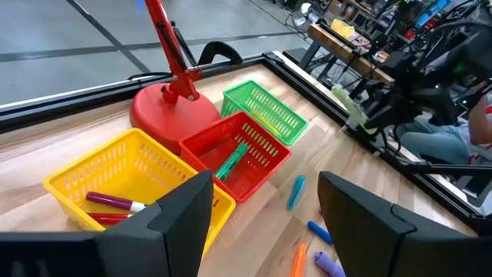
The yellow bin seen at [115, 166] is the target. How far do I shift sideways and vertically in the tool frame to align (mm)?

167 millimetres left, 74 millimetres down

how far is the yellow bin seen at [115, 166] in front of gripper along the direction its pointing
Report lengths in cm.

around 16.8 centimetres

